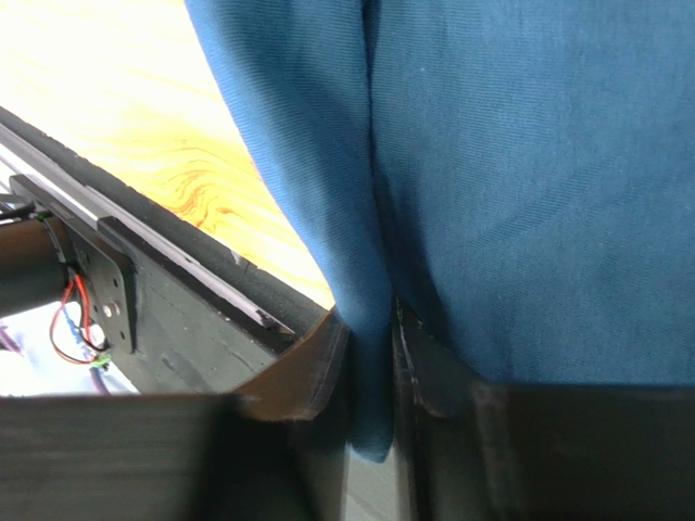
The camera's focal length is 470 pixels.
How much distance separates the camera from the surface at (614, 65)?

84mm

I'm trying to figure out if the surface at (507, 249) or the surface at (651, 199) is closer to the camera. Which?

The surface at (651, 199)

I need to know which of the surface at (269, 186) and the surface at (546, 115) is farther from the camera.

The surface at (269, 186)

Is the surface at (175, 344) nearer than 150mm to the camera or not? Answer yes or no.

No

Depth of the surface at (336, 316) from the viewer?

126mm

